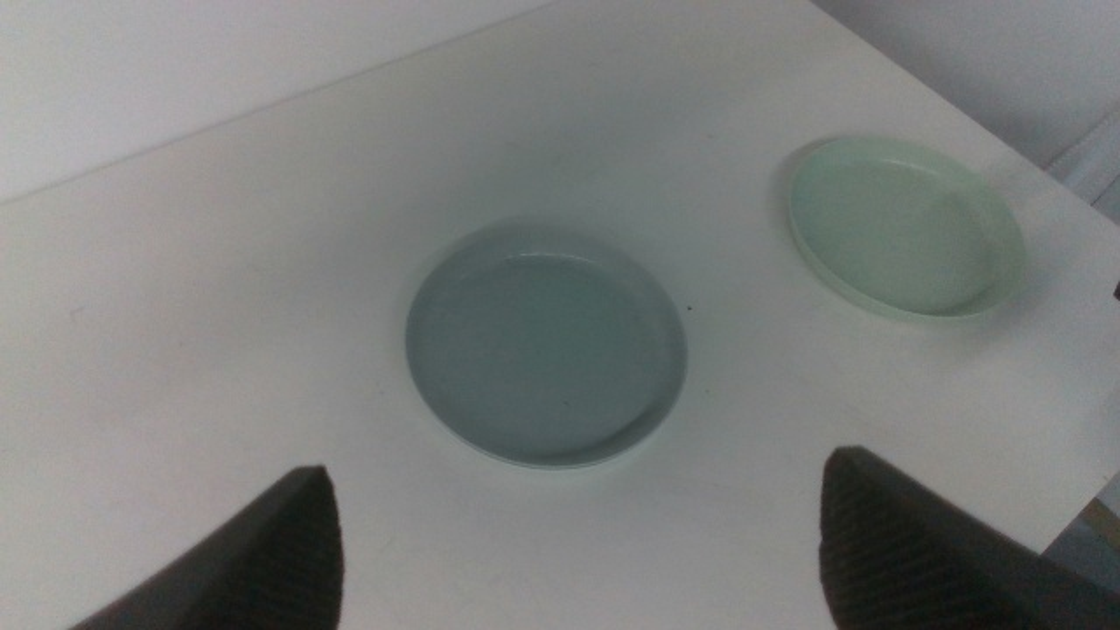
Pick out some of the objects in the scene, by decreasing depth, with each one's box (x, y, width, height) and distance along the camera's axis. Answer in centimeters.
1. light green plate: [789, 136, 237, 182]; 64.2 cm
2. gray plate: [406, 224, 280, 243]; 55.0 cm

